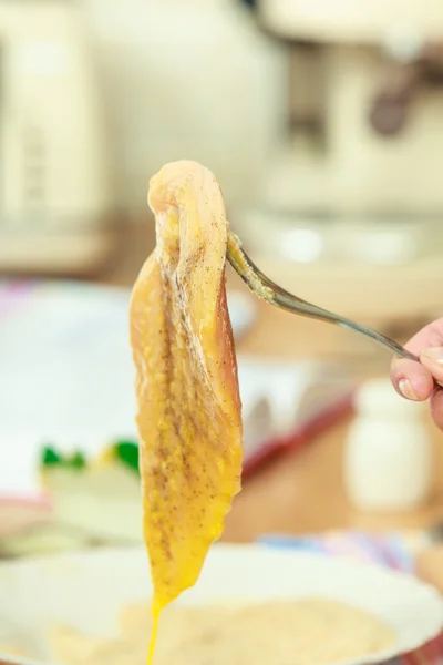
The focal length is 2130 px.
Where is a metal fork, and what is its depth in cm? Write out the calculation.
Position in the image: (294, 302)
Endpoints: (227, 257), (418, 361)
Size in pixels = sqrt((418 - 227)**2 + (361 - 257)**2) = 217 px
Physical size ~ 10.5 cm
Depth = focal length * physical size / size in pixels = 2130 * 10.5 / 217 = 103.1 cm
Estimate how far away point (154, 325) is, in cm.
106.9
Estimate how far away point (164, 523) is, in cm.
109.2
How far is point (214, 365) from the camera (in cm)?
100.9
